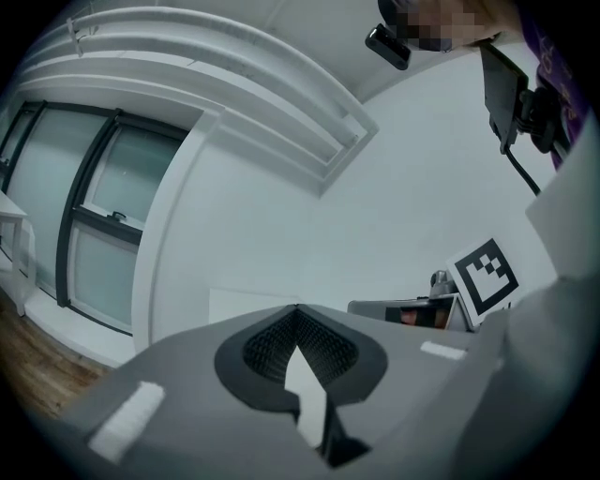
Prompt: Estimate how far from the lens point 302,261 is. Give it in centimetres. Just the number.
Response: 103.0

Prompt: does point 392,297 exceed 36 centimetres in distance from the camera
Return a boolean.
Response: True

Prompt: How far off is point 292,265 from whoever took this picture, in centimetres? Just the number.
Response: 99.1

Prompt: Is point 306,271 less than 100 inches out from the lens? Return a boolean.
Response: True

